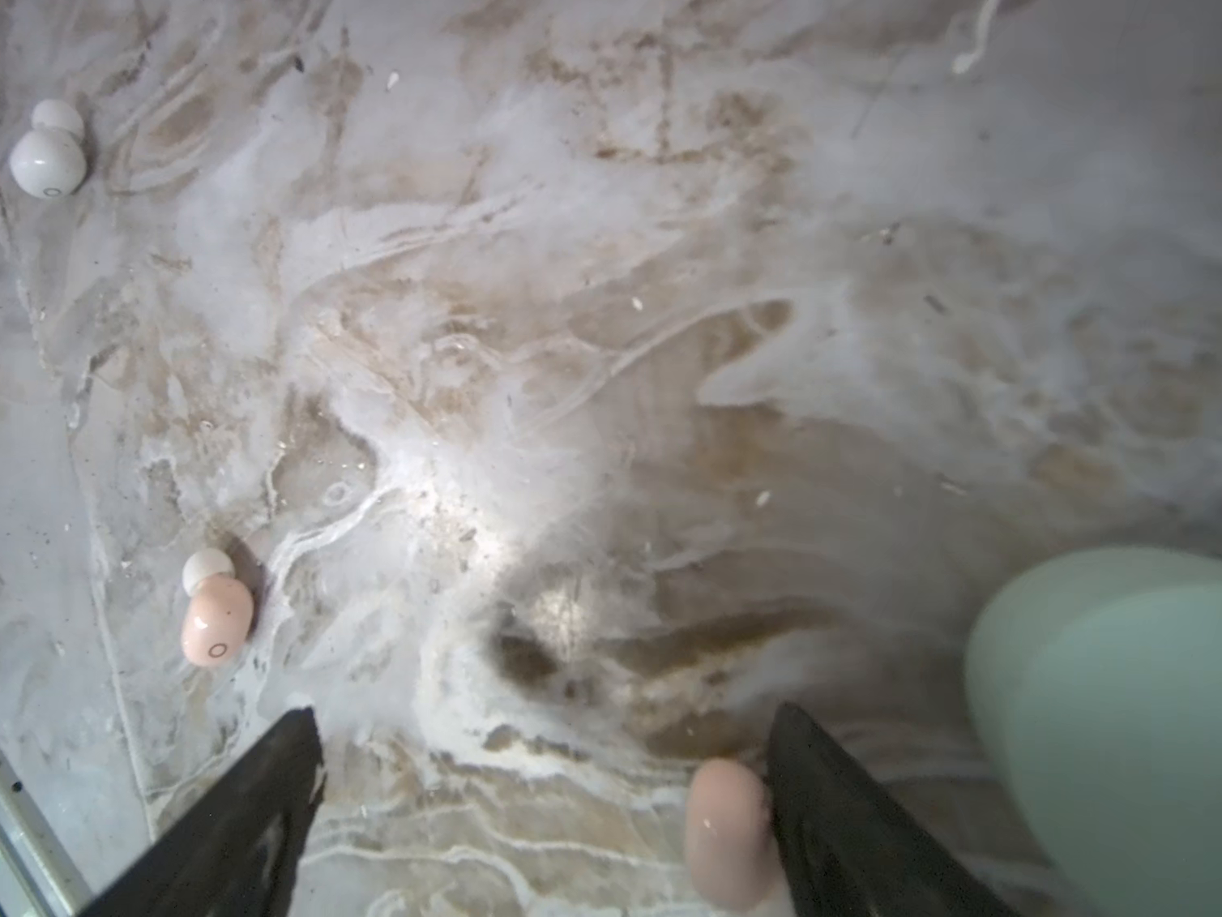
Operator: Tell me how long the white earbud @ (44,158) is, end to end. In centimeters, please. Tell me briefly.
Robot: Based on the photo, the length of the white earbud @ (44,158) is estimated at 2.8 centimeters.
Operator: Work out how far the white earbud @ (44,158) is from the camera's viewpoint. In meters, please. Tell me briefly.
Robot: The camera sees the white earbud @ (44,158) at a depth of 0.162 meters.
